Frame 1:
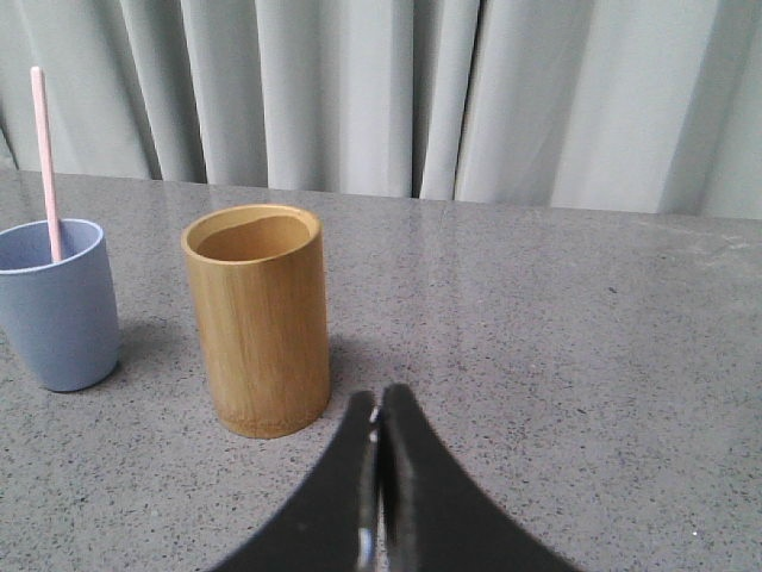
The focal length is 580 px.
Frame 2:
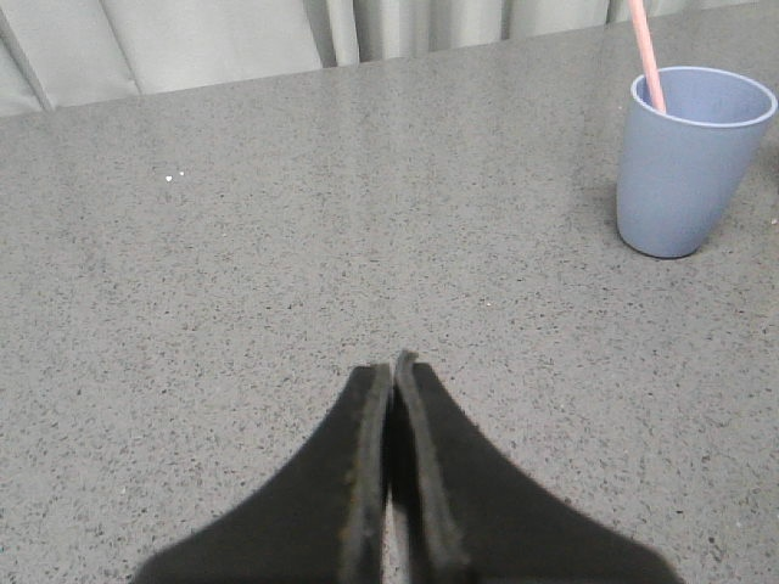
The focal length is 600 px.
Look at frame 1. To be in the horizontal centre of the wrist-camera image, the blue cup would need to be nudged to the right.
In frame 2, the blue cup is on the right.
